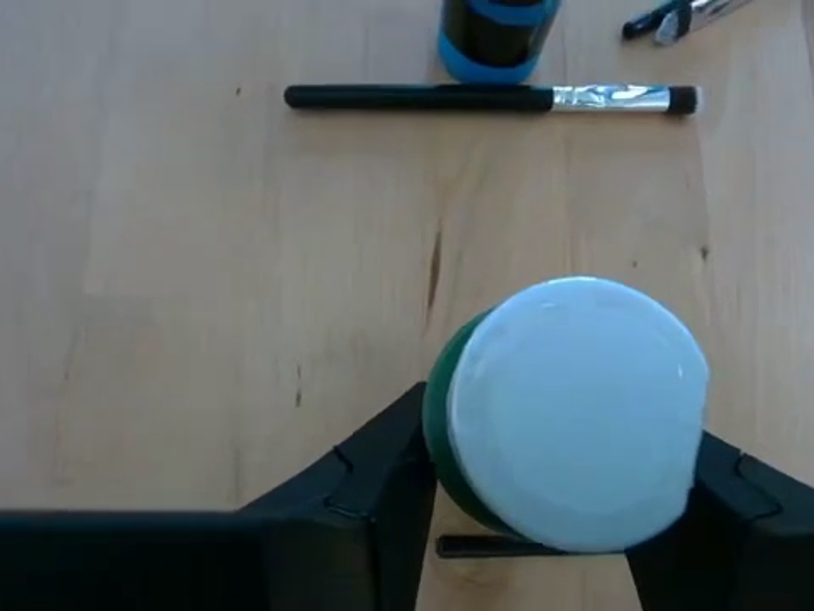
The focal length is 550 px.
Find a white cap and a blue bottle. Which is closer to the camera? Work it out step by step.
White cap: at (575, 399), depth ≈ 5.3 cm
Blue bottle: at (492, 33), depth ≈ 15.2 cm
Compare the depths: 5.3 < 15.2
Closer: white cap
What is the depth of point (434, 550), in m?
0.149
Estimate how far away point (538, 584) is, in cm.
15.0
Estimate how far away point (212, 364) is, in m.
0.150
